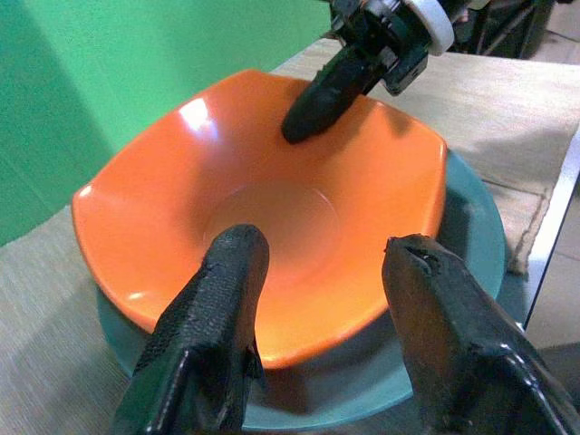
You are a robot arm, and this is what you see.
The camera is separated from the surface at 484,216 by 21 centimeters.
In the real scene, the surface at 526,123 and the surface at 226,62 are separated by 31 centimeters, point to point.
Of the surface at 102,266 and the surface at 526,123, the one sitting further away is the surface at 526,123.
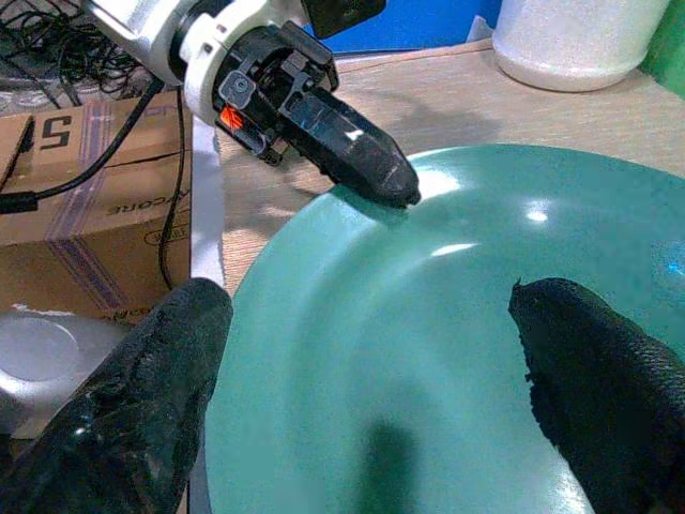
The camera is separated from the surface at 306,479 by 13 centimeters.
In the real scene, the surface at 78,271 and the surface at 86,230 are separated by 7 centimeters, point to point.
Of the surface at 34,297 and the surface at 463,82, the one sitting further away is the surface at 34,297.
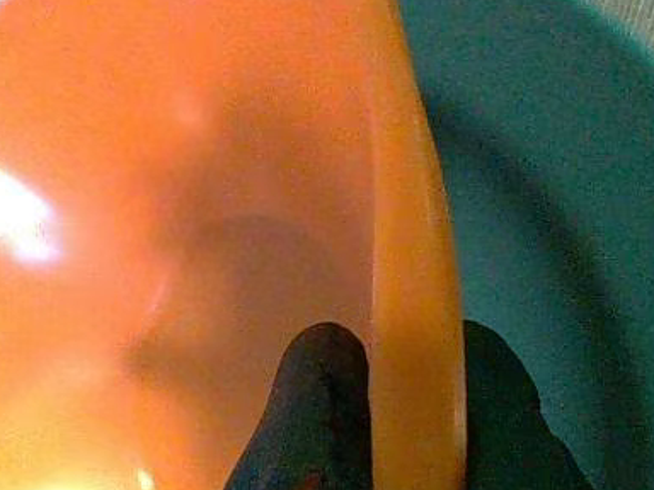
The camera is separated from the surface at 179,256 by 18 centimeters.
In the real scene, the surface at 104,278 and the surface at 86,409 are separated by 4 centimeters, point to point.
